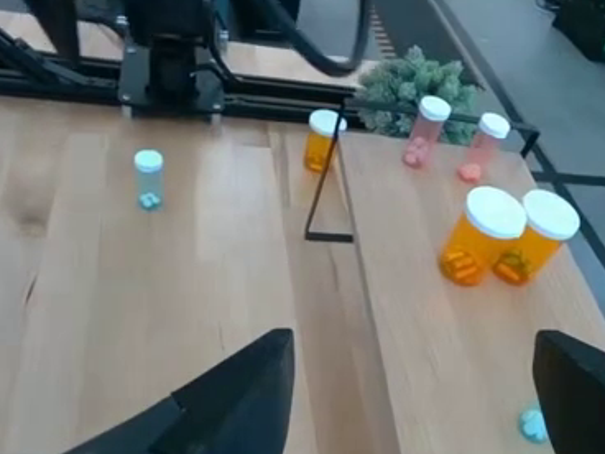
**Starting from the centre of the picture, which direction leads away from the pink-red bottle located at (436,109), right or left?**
left

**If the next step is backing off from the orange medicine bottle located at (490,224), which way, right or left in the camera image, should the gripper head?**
left

